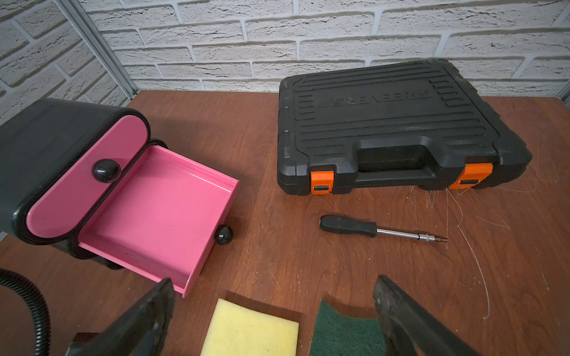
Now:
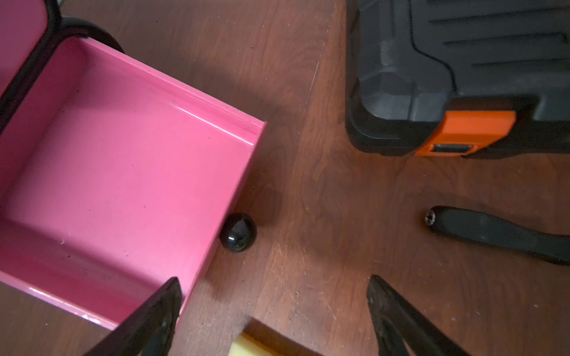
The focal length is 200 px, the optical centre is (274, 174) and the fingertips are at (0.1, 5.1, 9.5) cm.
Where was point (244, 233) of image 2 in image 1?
[227, 233]
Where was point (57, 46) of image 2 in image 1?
[145, 149]
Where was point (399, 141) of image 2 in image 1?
[298, 186]
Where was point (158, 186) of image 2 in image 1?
[180, 215]
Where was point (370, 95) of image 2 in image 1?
[281, 166]
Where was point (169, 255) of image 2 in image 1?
[183, 252]
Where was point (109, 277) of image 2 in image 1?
[148, 264]
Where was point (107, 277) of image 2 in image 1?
[148, 264]
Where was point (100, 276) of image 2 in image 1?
[144, 263]
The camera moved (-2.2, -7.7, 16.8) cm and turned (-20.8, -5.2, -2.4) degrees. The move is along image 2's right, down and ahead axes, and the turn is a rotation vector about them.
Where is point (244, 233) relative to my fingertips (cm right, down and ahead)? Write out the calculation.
Match in image 1: (227, 233)
Lens distortion: small
Corrected for the turn = (227, 233) rotated by (20.8, 5.2, 2.4) degrees = (247, 157)
Disparity in y = 157 - 233 = -76 px
Pixels from centre = 157 - 174 = -17 px
Depth = (focal length * move down - pixels from centre * move ahead) / disparity = (200 * (-7.7) - (-17) * 16.8) / (-76) = (-1540 - (-285.6)) / (-76) = -1254.4 / (-76) = 16.5 cm
Right of the camera ≈ -2.5 cm
Down from the camera ≈ 4.5 cm
Offset = (right, down, depth) - fingertips = (-2.5, 4.5, 16.5) - (0.1, 5.1, 9.5) = (-2.6, -0.6, 7.0) cm
Between the fingers? no
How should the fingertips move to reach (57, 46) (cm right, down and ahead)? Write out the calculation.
Match in image 1: (145, 149)
Lens distortion: small
Corrected for the turn = (145, 149) rotated by (20.8, 5.2, 2.4) degrees = (158, 66)
Disparity in x = 158 - 57 = 101 px
Pixels from centre = 158 - 274 = -116 px
Depth = (focal length * move right - pixels from centre * move ahead) / disparity = (200 * (-2.2) - (-116) * 16.8) / 101 = (-440 - (-1948.8)) / 101 = 1508.8 / 101 = 14.9 cm
Right of the camera ≈ -16.3 cm
Down from the camera ≈ -8.9 cm
Offset = (right, down, depth) - fingertips = (-16.3, -8.9, 14.9) - (0.1, 5.1, 9.5) = (-16.4, -14.0, 5.4) cm
Between the fingers? no
